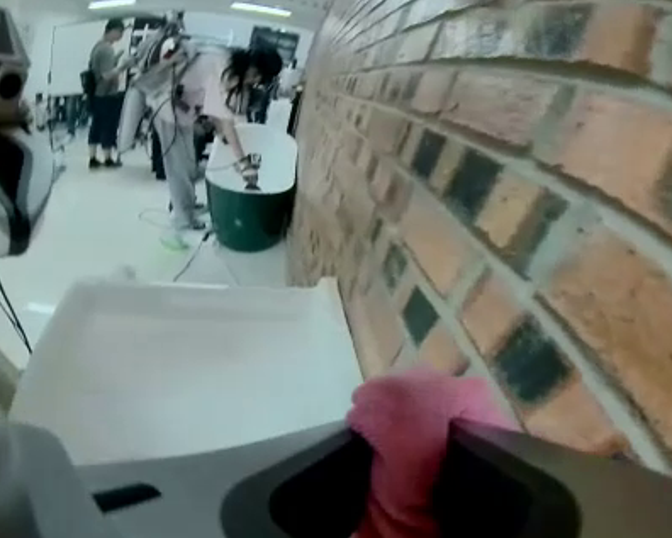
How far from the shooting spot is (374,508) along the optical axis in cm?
7.9

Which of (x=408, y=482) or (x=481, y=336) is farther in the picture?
(x=481, y=336)

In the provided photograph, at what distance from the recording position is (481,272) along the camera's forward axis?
151mm

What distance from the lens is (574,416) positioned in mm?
76

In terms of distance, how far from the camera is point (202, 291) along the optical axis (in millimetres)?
465

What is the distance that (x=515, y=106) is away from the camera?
0.125 metres

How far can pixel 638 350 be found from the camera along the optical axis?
5.3cm

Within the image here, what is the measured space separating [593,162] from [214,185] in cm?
173.6

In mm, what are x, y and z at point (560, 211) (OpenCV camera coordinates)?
(112, -32, 96)

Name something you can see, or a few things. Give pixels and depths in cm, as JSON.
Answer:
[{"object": "cloth", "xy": [403, 508], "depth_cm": 7.2}]

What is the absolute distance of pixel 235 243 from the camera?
1.838 m

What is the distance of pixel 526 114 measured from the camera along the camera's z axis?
116mm

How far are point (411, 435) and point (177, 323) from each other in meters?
0.459

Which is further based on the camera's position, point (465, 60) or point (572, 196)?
point (465, 60)

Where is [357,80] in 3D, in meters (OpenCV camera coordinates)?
(0.028, -0.444, 0.536)

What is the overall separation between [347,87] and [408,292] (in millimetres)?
656

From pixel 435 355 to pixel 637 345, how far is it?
15.0 centimetres

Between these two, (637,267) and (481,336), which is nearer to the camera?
(637,267)
